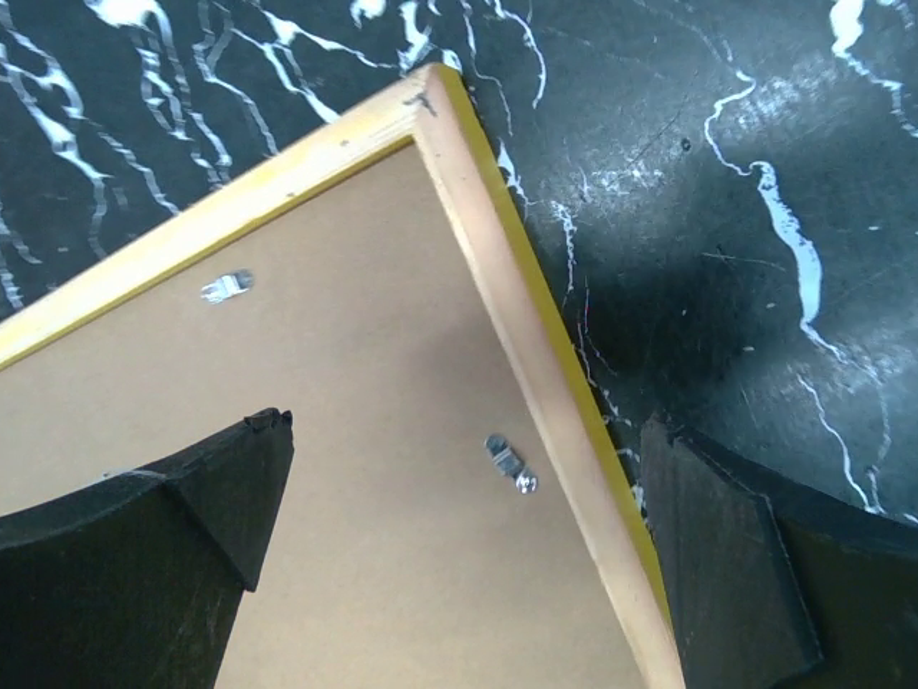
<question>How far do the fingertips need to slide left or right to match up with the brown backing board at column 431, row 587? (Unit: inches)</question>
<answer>left: 0.6 inches</answer>
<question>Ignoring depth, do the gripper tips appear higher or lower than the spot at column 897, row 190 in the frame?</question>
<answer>lower</answer>
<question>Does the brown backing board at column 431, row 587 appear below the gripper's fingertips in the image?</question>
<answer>yes</answer>
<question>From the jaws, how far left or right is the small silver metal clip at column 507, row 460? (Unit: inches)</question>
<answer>right: 0.5 inches</answer>
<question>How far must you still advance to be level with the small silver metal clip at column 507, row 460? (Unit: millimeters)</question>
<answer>27 millimeters</answer>
